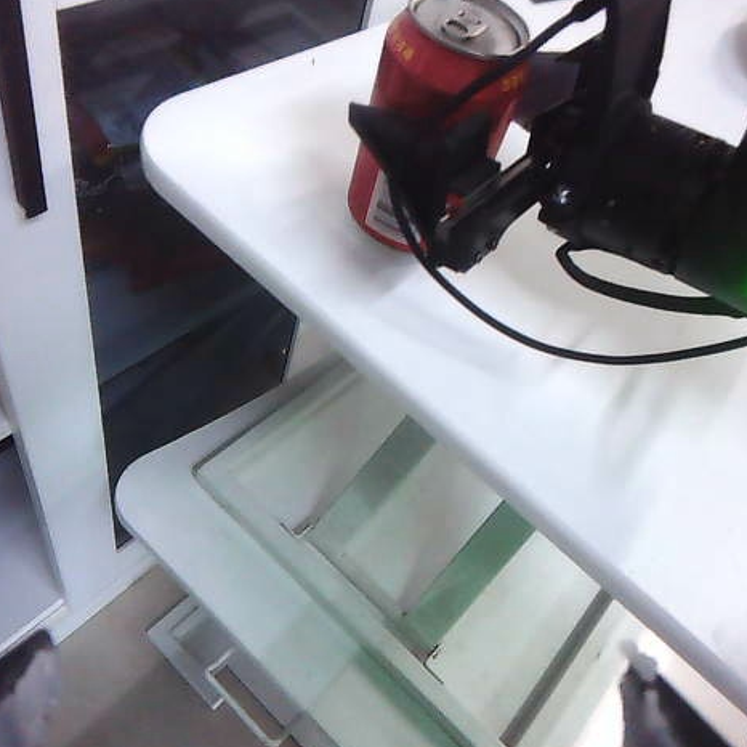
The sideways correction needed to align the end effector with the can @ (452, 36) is 2.5 cm right.
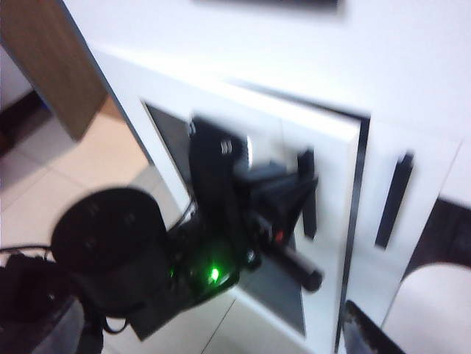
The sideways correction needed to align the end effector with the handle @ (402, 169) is 14.3 cm right.
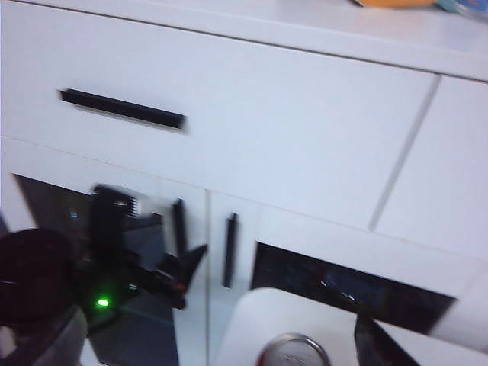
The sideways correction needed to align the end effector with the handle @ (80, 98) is 18.4 cm left.
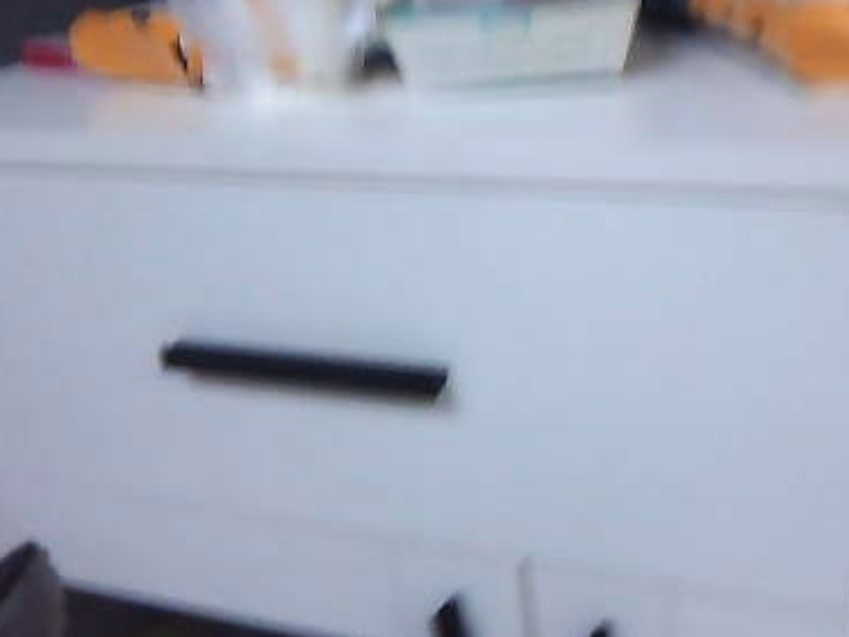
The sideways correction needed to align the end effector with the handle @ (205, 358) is 16.0 cm left.
